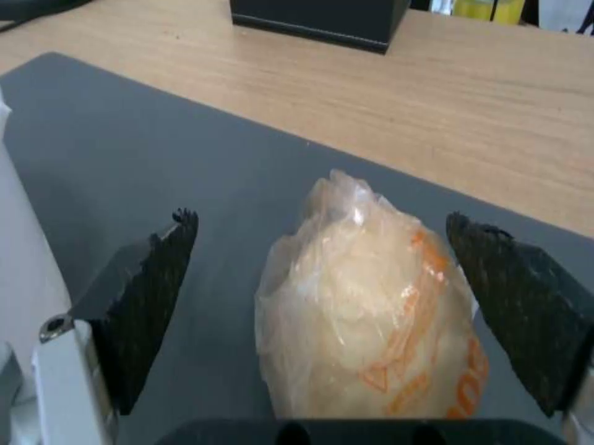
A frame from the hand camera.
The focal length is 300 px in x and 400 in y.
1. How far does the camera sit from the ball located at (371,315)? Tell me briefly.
Estimated at 9.1 centimetres.
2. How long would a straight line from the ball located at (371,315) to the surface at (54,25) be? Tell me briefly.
51.1 centimetres
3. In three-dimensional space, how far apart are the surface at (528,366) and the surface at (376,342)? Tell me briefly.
Approximately 4.1 centimetres.
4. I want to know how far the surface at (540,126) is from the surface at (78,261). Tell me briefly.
Estimated: 33.7 centimetres.
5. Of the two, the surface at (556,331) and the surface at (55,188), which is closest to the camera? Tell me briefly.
The surface at (556,331), I think.
